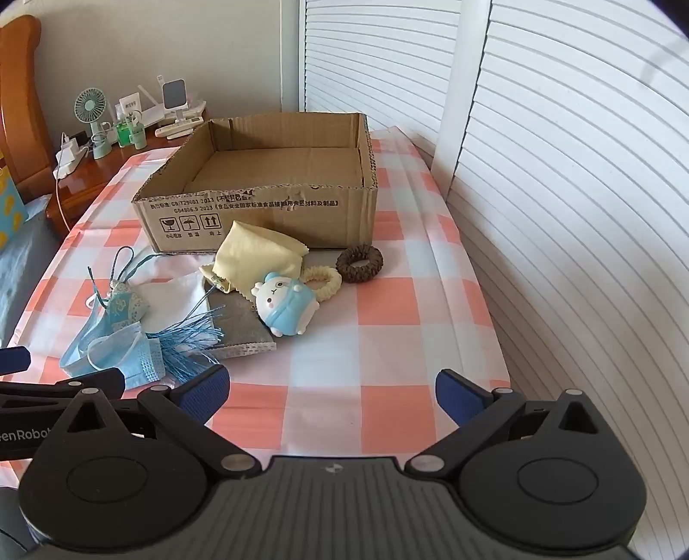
additional distance the brown knobbly scrunchie located at (x=359, y=262) beyond the folded pale yellow cloth located at (x=258, y=258): 48 millimetres
camera proximity the glossy round blue-and-white animal toy located at (x=287, y=309) vs the cream ruffled scrunchie located at (x=322, y=282): The glossy round blue-and-white animal toy
the spot at pixel (x=446, y=366) observed depth: 252 millimetres
camera-to-spot at pixel (x=287, y=213) distance: 300 millimetres
direct distance the spot at pixel (x=287, y=213)–the cream ruffled scrunchie located at (x=322, y=282): 75 millimetres
